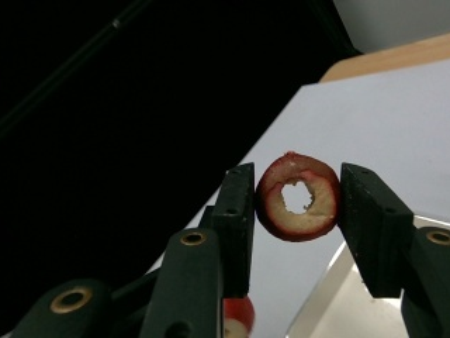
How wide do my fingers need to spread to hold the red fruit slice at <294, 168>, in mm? Maybe 22 mm.
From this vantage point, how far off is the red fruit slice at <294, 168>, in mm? I'd say 81 mm.
